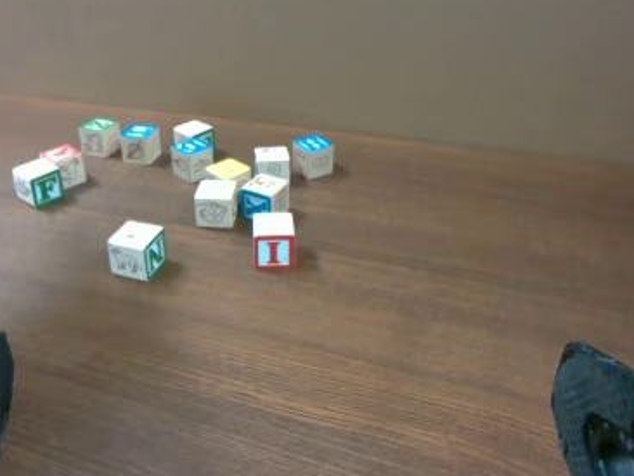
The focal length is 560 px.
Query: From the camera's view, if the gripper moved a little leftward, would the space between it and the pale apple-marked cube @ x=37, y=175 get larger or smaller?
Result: smaller
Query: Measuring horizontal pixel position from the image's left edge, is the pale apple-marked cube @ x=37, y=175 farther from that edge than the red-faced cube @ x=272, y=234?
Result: no
